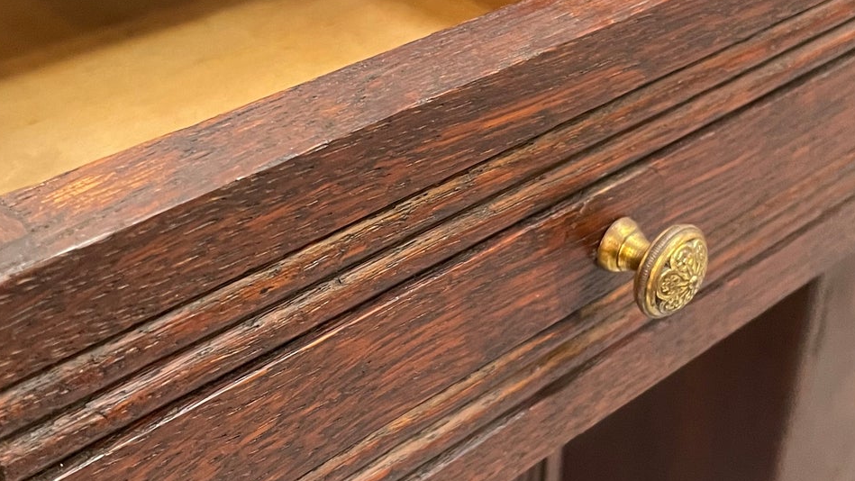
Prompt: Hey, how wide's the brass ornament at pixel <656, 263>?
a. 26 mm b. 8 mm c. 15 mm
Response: a. 26 mm

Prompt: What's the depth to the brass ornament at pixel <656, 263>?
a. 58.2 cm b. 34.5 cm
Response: a. 58.2 cm

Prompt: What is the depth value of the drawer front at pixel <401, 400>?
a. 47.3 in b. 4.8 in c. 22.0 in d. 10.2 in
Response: c. 22.0 in

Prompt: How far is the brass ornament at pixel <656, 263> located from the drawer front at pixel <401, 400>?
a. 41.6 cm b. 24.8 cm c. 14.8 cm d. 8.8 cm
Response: d. 8.8 cm

